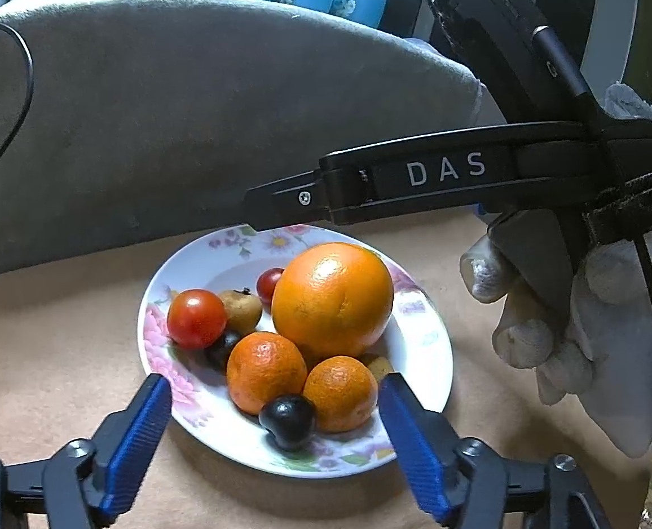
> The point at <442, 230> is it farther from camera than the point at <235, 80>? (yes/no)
yes
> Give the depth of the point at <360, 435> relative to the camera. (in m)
0.150 m
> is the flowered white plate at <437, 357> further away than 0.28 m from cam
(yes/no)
no
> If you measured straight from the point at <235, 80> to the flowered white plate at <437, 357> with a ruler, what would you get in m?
0.219 m
